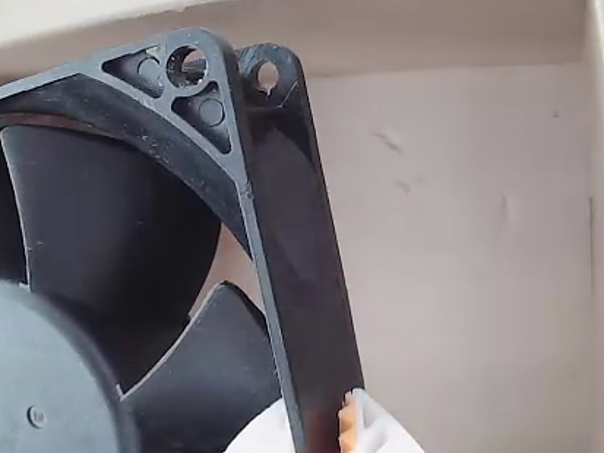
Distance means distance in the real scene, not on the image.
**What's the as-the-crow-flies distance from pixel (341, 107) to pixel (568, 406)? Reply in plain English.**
Around 110 millimetres.

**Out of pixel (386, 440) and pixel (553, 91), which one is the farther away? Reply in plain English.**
Probably pixel (553, 91).

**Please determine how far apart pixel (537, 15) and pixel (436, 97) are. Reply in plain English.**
Best guess: 68 millimetres.

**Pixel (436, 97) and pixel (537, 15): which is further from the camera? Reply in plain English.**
It's pixel (436, 97).

